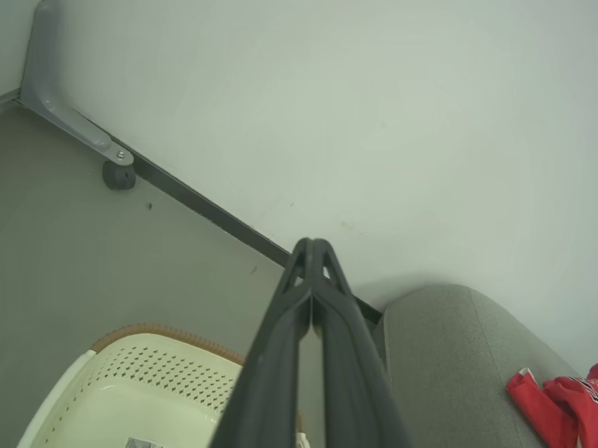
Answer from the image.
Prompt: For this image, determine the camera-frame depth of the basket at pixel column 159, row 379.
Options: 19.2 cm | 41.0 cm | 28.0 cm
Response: 41.0 cm

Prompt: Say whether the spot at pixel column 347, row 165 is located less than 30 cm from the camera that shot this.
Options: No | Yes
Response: No

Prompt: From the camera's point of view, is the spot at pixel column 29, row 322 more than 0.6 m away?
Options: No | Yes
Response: No

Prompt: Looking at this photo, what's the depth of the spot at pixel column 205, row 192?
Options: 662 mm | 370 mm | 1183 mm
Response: 662 mm

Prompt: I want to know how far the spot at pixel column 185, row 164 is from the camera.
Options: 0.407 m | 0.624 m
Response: 0.624 m

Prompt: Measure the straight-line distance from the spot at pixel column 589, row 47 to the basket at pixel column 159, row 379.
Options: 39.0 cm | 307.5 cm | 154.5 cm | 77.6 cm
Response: 77.6 cm

